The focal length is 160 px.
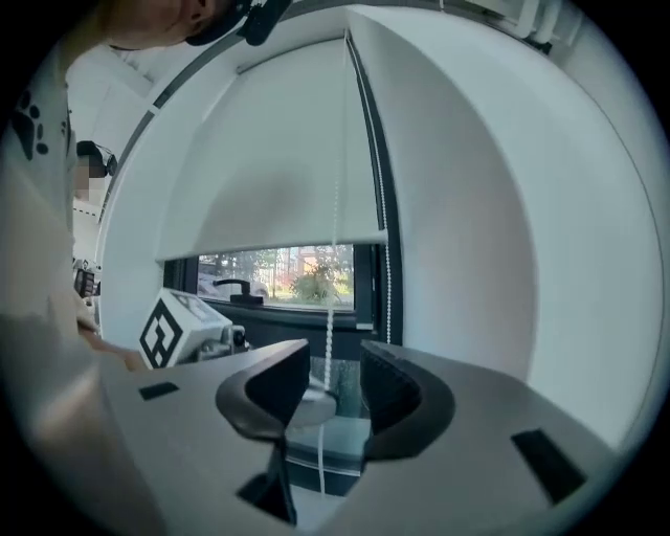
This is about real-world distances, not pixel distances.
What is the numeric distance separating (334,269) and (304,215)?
0.147 meters

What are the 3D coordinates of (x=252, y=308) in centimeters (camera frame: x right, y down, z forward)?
(-20.5, 10.5, 36.1)

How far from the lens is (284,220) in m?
0.289

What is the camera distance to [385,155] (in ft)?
0.921

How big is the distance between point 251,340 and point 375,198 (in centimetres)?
41.6

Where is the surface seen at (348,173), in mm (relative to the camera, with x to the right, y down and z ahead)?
(24, -176, 274)

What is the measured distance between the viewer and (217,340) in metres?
0.134

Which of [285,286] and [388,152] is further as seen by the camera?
[285,286]

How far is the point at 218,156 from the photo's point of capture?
0.375 m

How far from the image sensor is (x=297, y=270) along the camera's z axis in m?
0.396

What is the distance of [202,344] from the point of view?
0.117 meters

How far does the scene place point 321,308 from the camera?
35.5 centimetres

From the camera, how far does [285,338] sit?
0.327 m

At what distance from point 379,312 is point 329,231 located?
175mm

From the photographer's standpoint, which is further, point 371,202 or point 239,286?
point 239,286

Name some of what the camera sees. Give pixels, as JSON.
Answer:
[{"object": "bead chain", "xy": [332, 283]}]

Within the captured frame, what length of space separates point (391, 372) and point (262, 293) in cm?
41.6

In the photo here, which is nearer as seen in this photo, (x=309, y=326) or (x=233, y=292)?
(x=309, y=326)
